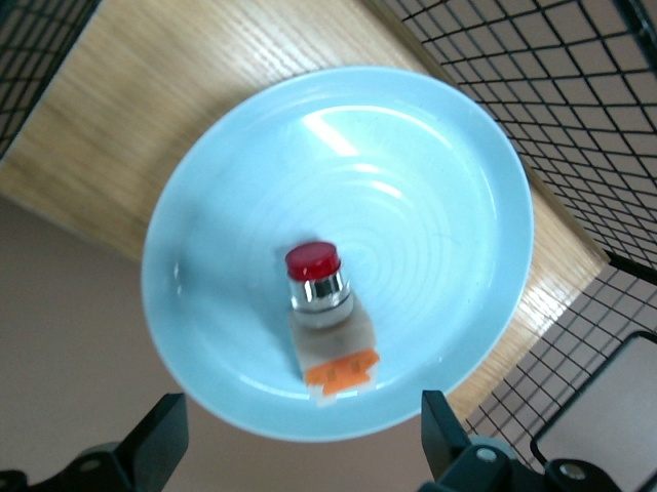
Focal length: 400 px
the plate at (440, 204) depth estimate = 8 inches.
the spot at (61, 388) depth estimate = 14 inches.
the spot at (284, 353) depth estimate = 8 inches.
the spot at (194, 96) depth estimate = 6 inches.
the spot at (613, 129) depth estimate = 5 inches.
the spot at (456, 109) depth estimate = 7 inches.
